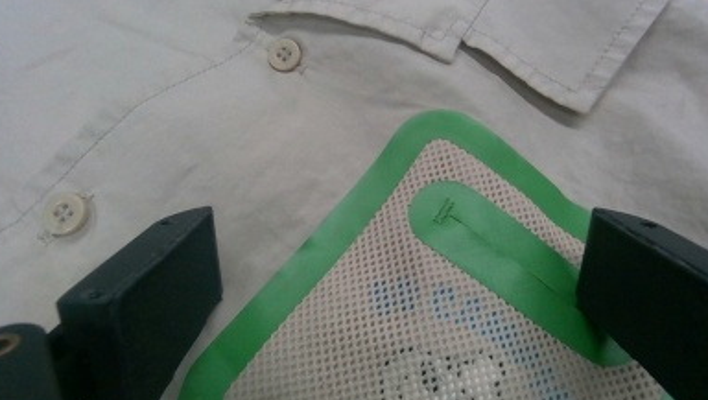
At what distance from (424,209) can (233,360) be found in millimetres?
72

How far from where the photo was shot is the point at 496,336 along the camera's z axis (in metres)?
0.111

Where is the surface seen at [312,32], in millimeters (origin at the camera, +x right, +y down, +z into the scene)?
(-16, -64, 153)

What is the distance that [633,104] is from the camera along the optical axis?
0.137 meters

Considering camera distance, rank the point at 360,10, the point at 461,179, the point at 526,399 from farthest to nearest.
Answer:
the point at 360,10, the point at 461,179, the point at 526,399

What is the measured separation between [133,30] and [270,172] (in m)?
0.089

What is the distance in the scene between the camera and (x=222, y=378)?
0.109 m

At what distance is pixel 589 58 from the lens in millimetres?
142

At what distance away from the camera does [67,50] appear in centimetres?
15.9

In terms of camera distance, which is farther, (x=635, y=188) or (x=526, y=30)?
(x=526, y=30)

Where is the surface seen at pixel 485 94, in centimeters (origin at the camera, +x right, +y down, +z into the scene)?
(4.7, -3.7, 14.1)

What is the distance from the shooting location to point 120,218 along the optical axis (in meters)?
0.128

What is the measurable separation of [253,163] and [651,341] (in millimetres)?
115

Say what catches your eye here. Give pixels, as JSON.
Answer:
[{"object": "green-rimmed mesh pouch", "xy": [434, 323]}]

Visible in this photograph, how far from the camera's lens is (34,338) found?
0.184ft

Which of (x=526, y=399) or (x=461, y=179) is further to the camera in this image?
(x=461, y=179)

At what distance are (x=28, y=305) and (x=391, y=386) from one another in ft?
0.327

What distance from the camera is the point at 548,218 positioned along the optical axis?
0.109 m
